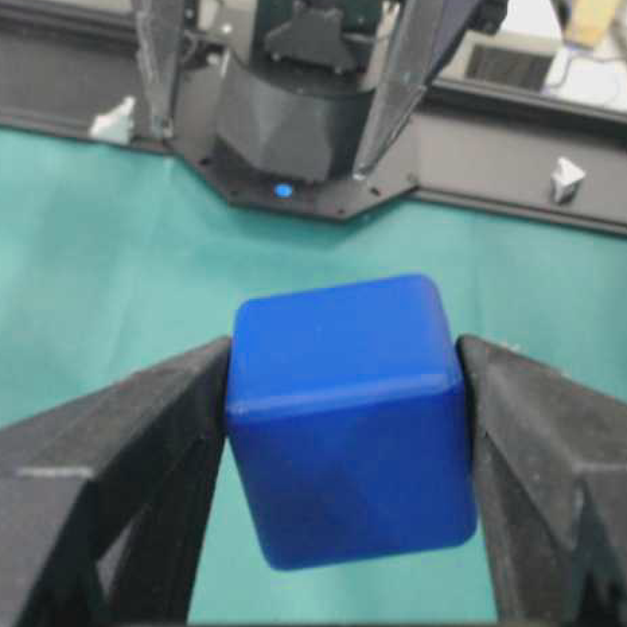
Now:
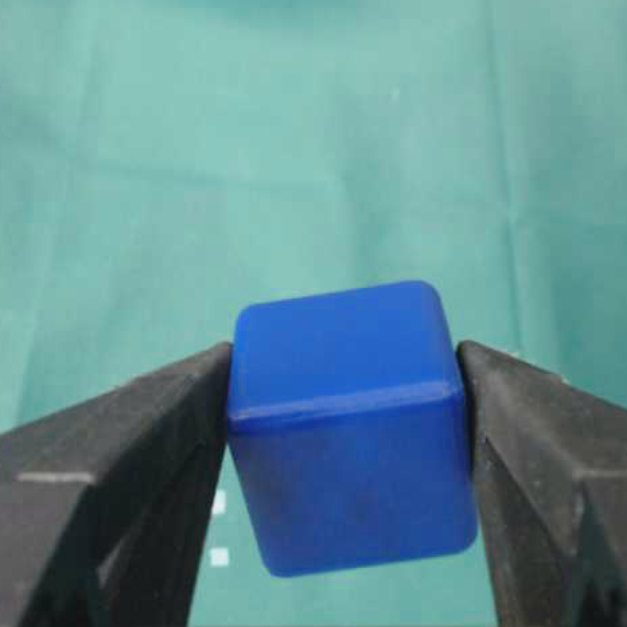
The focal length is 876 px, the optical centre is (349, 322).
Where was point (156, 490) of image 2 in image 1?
on the gripper
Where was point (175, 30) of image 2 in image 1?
[189, 325]
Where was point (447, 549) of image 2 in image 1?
moved
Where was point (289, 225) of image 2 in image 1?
hidden
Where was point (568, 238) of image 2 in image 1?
hidden
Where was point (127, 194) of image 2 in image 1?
hidden
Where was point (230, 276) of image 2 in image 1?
[221, 541]
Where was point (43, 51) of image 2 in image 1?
[74, 341]
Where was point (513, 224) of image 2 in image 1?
hidden
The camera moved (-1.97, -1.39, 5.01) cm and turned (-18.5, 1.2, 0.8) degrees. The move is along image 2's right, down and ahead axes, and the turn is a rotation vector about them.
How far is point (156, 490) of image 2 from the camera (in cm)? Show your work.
Same point in image 1: it moves with the camera, so can't triangulate
Depth by eye ≈ 11.4 cm
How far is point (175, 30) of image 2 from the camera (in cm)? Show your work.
Same point in image 1: (189, 325)
Lens distortion: small
Corrected for the turn = (189, 325) rotated by (18.5, -1.2, -0.8) degrees = (159, 34)
Shift in x = 159 − 175 = -16 px
Pixels from centre = 159 − 349 = -190 px
Depth = (focal length × move right − pixels from centre × move ahead) / shift = (876 × (-1.97) − (-190) × 5.01) / (-16) = (-1725.72 − (-951.9)) / (-16) = -773.82 / (-16) = 48.4 cm
